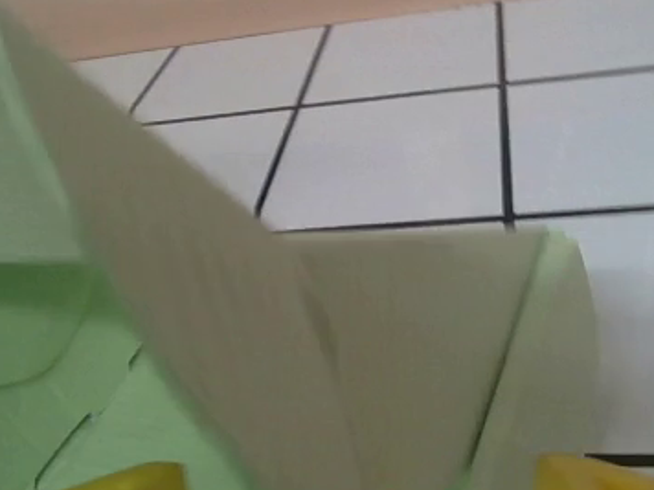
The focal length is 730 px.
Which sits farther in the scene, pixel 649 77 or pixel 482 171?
pixel 649 77

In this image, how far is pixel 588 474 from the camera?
82mm

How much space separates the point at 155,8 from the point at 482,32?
8.94 inches

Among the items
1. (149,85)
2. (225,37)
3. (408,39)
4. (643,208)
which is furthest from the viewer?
(225,37)

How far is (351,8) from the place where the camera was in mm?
457

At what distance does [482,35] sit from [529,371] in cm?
27.4

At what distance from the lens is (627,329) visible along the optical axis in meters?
0.209

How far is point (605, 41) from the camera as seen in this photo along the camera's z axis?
13.62 inches

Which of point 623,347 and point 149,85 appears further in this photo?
point 149,85

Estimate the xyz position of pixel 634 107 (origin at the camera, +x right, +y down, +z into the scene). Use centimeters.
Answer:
(12.8, -5.7, 29.6)

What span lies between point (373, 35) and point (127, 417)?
10.59 inches

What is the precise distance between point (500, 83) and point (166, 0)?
0.252 metres

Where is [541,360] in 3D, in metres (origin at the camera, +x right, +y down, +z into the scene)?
(0.044, 0.024, 0.150)

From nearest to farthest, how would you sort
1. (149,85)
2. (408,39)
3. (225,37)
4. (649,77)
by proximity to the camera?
(649,77), (408,39), (149,85), (225,37)

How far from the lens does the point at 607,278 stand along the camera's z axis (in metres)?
0.227

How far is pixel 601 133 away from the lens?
0.943 feet

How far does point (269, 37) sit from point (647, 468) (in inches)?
13.34

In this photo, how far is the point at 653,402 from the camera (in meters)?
0.189

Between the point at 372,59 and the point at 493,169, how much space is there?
129 millimetres

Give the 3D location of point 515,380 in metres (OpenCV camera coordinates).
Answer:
(0.037, 0.026, 0.141)

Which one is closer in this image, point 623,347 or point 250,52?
point 623,347

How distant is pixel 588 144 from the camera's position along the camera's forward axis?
0.284 meters

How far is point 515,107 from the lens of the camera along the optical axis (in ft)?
1.038
